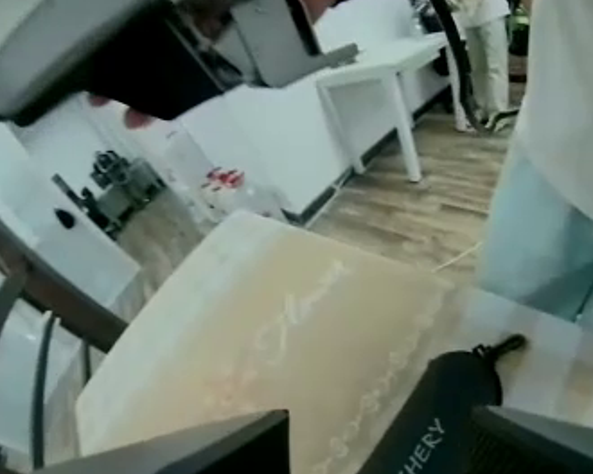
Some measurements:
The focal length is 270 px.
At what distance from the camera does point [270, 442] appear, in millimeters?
67 mm

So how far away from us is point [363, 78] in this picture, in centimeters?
132.0 cm

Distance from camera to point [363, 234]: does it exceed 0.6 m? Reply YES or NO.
YES

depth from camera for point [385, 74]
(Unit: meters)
1.223 m

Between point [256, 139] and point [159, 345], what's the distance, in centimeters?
127.2 cm

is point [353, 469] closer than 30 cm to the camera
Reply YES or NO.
YES

